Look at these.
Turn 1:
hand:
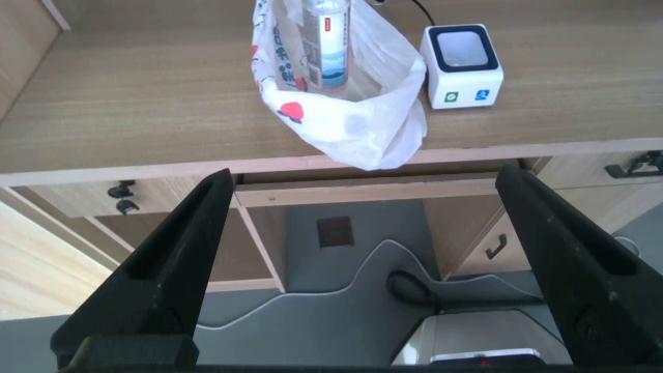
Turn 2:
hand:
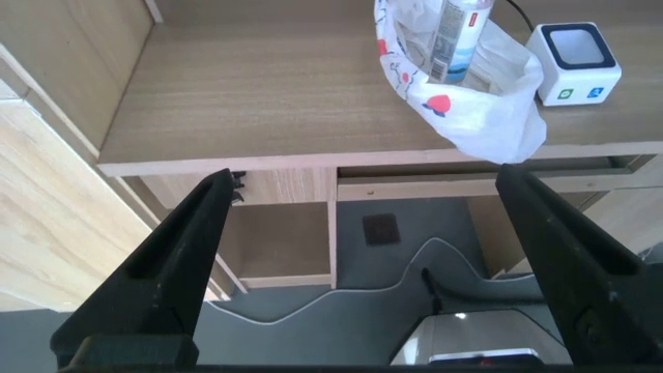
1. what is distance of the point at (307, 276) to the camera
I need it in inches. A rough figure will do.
Relative to the camera, the point at (307, 276) sits at a depth of 37 inches.
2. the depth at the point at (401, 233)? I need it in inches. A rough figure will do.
The point at (401, 233) sits 44 inches from the camera.
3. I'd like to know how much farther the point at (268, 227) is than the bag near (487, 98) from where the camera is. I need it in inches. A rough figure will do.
Compared with the bag near (487, 98), the point at (268, 227) is farther from the lens by 25 inches.
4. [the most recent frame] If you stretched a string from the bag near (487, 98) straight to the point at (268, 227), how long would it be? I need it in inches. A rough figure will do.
The distance of the bag near (487, 98) from the point at (268, 227) is about 30 inches.
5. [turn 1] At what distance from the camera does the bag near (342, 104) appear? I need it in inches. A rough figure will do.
The depth of the bag near (342, 104) is 15 inches.
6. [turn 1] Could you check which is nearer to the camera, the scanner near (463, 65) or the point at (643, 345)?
For the scanner near (463, 65) versus the point at (643, 345), closer to the camera is the point at (643, 345).
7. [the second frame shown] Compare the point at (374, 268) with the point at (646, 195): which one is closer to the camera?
The point at (374, 268) and the point at (646, 195) differ in depth, and the closer of them is the point at (646, 195).
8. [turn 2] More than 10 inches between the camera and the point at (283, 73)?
yes
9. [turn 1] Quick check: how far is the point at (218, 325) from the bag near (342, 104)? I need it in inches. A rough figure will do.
The real-world distance between the point at (218, 325) and the bag near (342, 104) is approximately 33 inches.
